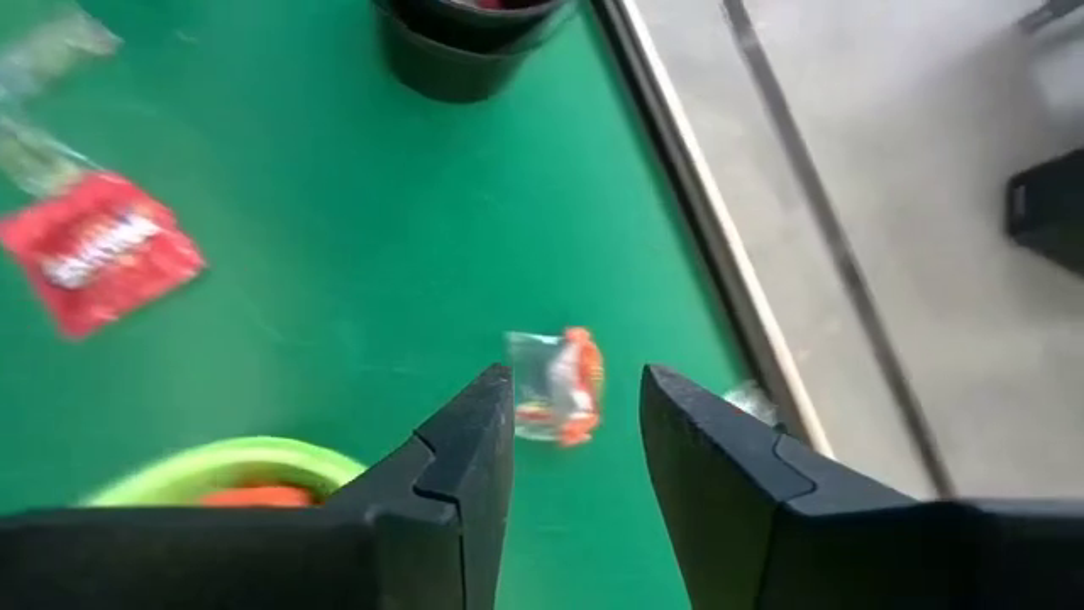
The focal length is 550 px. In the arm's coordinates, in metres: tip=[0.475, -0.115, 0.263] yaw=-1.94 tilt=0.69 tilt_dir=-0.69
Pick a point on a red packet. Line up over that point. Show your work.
Red packet: at (104, 251)
Where the gripper would land: (452, 442)
Gap right in the picture ≈ -0.206 m
Gap up in the picture ≈ 0.099 m
Picture right, in the arm's axes = (cos(yaw), sin(yaw)) = (cos(-1.94), sin(-1.94)) = (-0.361, -0.933)
Picture up, in the arm's axes = (-sin(yaw), cos(yaw)) = (0.933, -0.361)
Move = gap right × picture right + gap up × picture up = -0.206 × (-0.361, -0.933) + 0.099 × (0.933, -0.361) = (0.167, 0.156) m
Target = tip + move = (0.475, -0.115) + (0.167, 0.156) = (0.642, 0.041) m
Distance to move = √(0.167² + 0.156²) = 0.229 m
Lined up already (within 0.02 m)? 0.229 ≥ 0.02, so no
